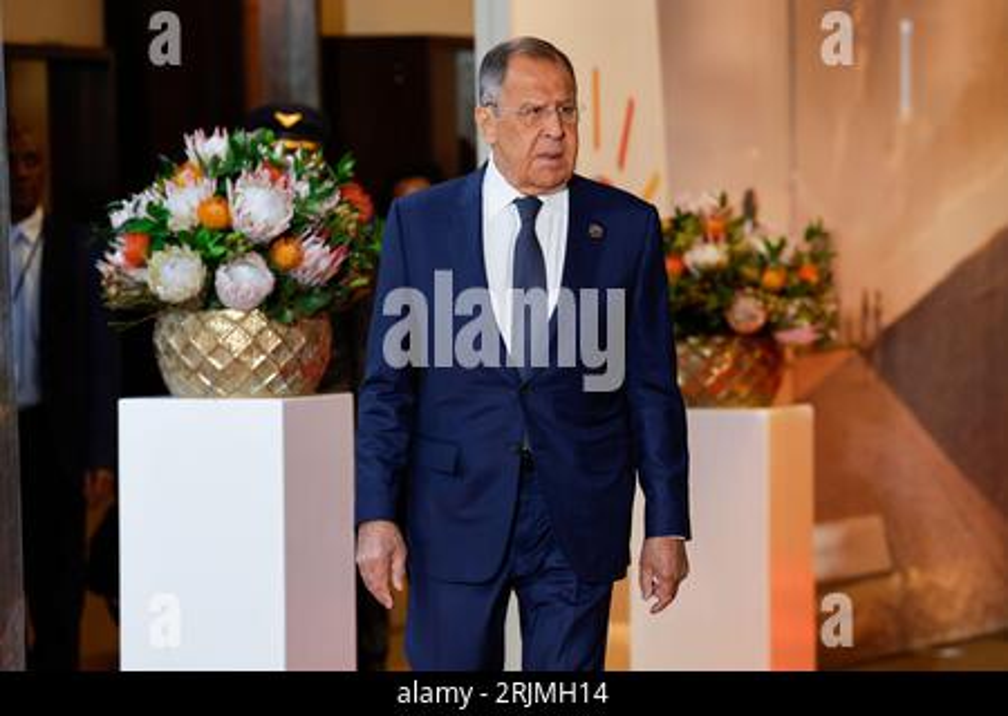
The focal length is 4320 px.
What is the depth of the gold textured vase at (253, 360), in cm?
918.6
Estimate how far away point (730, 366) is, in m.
11.982
